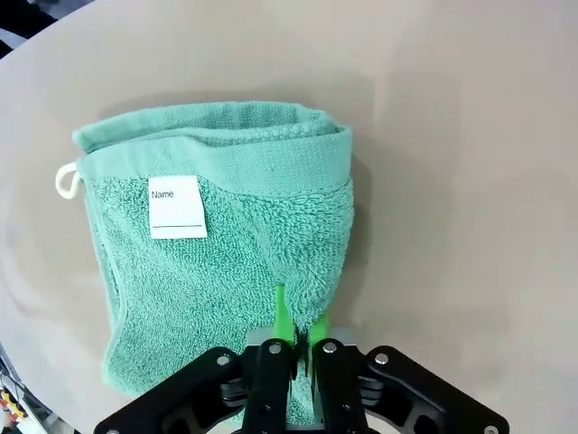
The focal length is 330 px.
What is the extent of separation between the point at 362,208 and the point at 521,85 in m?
0.09

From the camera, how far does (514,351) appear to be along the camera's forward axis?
0.468 feet

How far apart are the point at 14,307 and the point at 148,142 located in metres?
0.41

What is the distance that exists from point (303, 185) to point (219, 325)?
8.6cm

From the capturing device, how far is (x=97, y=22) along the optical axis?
0.515ft

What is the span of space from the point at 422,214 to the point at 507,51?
84 millimetres

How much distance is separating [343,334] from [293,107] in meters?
0.09

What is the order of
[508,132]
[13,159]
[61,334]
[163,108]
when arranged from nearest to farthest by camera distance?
[508,132]
[163,108]
[13,159]
[61,334]

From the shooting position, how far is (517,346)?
141 mm

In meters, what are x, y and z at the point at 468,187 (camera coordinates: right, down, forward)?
(0.078, -0.016, 0.128)

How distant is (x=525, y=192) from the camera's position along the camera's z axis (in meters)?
0.12

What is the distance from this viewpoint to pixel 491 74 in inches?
4.31

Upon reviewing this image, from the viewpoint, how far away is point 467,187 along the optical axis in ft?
0.42

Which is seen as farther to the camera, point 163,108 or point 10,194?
point 10,194

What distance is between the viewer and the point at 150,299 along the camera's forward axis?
0.540 ft

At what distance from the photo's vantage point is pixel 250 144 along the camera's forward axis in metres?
0.12

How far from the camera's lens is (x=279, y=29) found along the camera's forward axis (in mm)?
131

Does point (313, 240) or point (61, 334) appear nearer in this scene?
point (313, 240)

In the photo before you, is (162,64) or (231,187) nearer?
(231,187)

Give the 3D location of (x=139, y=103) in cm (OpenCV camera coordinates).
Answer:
(-8.6, -6.9, 16.6)

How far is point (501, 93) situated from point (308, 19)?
0.09 meters

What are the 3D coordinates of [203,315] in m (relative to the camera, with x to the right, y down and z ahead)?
(-0.043, 0.046, 0.156)

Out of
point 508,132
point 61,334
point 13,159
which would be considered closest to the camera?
point 508,132
